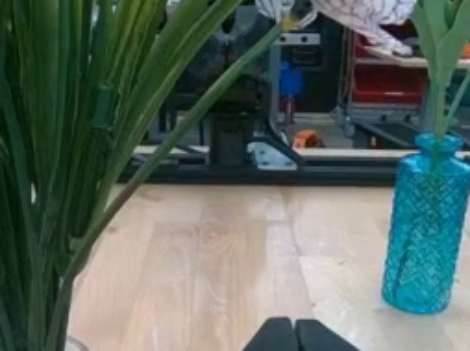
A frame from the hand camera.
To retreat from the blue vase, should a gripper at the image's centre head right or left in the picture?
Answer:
Left
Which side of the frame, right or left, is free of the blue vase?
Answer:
Left
